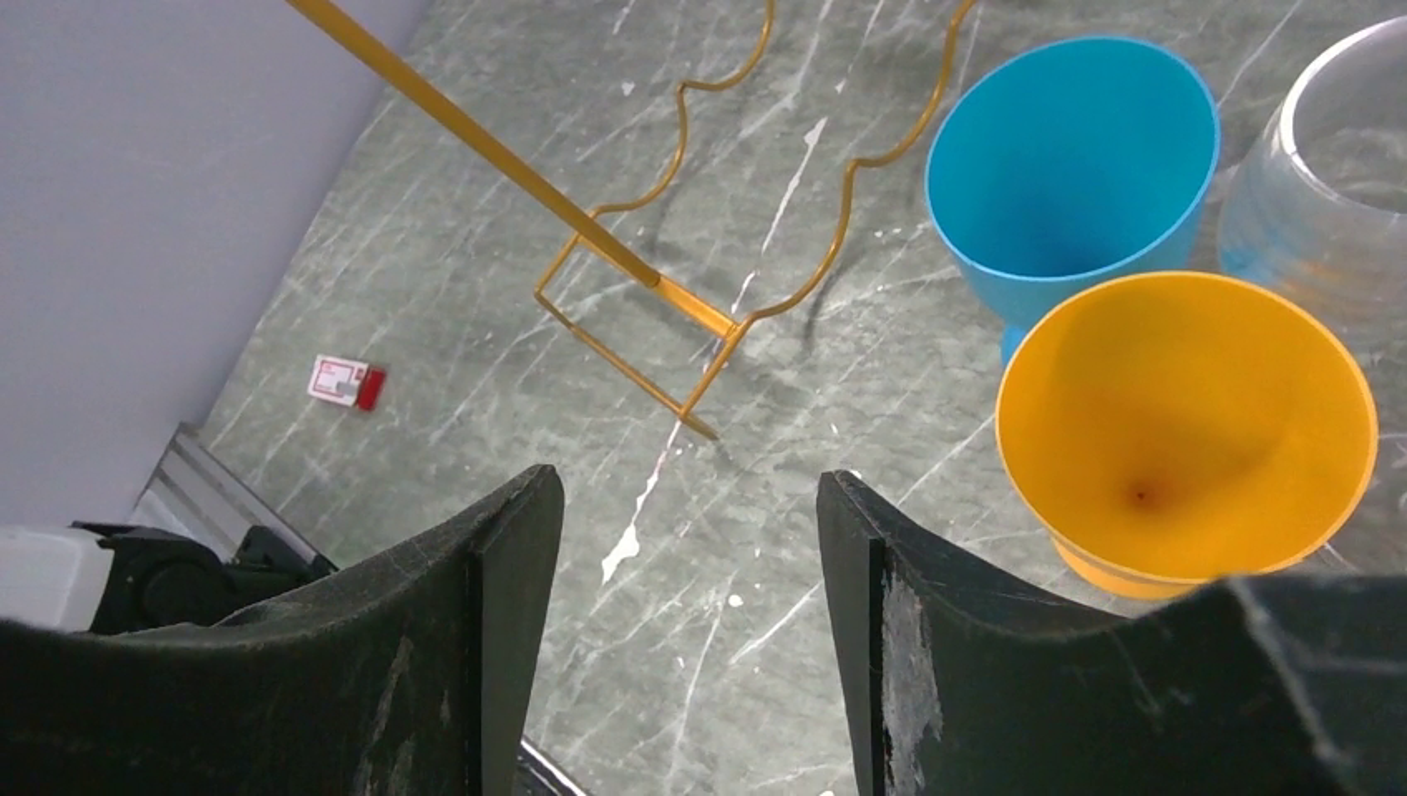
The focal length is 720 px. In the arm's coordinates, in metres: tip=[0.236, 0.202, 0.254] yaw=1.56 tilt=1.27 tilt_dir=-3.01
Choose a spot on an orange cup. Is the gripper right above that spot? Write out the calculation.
Orange cup: at (1187, 423)
Spot straight below the gripper: (923, 593)
Error right in the picture ≈ 0.112 m
Error up in the picture ≈ 0.043 m
Picture right, in the arm's axes = (cos(yaw), sin(yaw)) = (cos(1.56), sin(1.56)) = (0.011, 1.000)
Picture up, in the arm's axes = (-sin(yaw), cos(yaw)) = (-1.000, 0.011)
Move = error right × picture right + error up × picture up = 0.112 × (0.011, 1.000) + 0.043 × (-1.000, 0.011) = (-0.042, 0.112) m
Goal = tip + move = (0.236, 0.202) + (-0.042, 0.112) = (0.194, 0.314) m
Length of the move = √((-0.042)² + 0.112²) = 0.120 m
Lined up (within 0.02 m)? 0.120 ≥ 0.02, so no
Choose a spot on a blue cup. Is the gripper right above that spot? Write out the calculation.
Blue cup: at (1071, 158)
Spot straight below the gripper: (923, 593)
Error right in the picture ≈ 0.092 m
Error up in the picture ≈ 0.141 m
Picture right, in the arm's axes = (cos(yaw), sin(yaw)) = (cos(1.56), sin(1.56)) = (0.011, 1.000)
Picture up, in the arm's axes = (-sin(yaw), cos(yaw)) = (-1.000, 0.011)
Move = error right × picture right + error up × picture up = 0.092 × (0.011, 1.000) + 0.141 × (-1.000, 0.011) = (-0.140, 0.094) m
Goal = tip + move = (0.236, 0.202) + (-0.140, 0.094) = (0.096, 0.296) m
Length of the move = √((-0.140)² + 0.094²) = 0.169 m
Lined up (within 0.02 m)? 0.169 ≥ 0.02, so no
